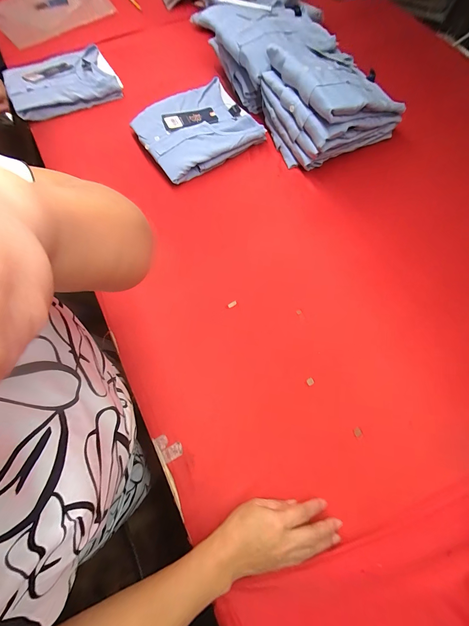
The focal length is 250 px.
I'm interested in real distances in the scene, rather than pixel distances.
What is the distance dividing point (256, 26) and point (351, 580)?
101.2 centimetres

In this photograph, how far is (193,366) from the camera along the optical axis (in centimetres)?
53.7

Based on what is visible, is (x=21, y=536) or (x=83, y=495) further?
(x=83, y=495)

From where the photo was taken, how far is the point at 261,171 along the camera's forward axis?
0.58 m

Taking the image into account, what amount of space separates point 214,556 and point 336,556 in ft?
0.53

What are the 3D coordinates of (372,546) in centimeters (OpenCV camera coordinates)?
(18.4, 31.1, 33.5)

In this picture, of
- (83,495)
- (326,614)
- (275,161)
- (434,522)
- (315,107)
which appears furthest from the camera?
(275,161)

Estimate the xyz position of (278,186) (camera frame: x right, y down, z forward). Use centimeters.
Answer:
(9.7, -28.1, 55.8)

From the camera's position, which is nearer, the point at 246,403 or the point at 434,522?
the point at 434,522

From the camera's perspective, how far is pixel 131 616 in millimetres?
255

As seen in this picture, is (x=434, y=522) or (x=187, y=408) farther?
(x=187, y=408)

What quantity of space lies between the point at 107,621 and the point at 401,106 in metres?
0.94

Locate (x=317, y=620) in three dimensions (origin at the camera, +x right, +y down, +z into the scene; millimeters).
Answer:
(105, 387, 317)

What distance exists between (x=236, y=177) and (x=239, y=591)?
2.362 feet

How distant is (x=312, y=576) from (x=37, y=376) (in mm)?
409

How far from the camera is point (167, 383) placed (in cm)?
52.9

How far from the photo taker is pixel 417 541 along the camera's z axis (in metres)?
0.34

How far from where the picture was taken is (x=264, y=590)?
0.33 metres

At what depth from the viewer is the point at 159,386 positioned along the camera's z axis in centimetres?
52.6

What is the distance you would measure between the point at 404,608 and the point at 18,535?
458mm

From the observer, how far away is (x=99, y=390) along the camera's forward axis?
10.19 inches

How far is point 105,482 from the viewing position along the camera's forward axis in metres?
0.24

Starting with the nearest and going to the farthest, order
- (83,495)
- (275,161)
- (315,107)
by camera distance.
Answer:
1. (83,495)
2. (315,107)
3. (275,161)
